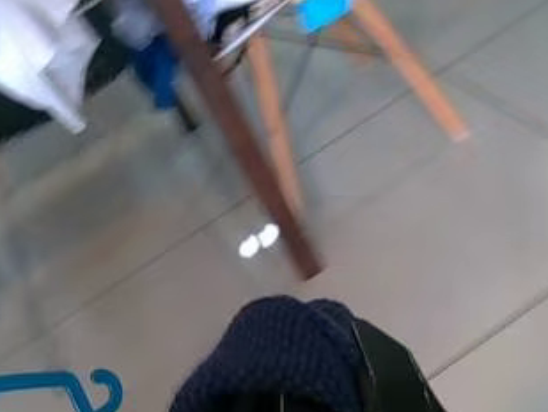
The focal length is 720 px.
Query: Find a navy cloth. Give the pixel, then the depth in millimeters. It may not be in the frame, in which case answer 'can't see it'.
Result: (254, 368), 81 mm
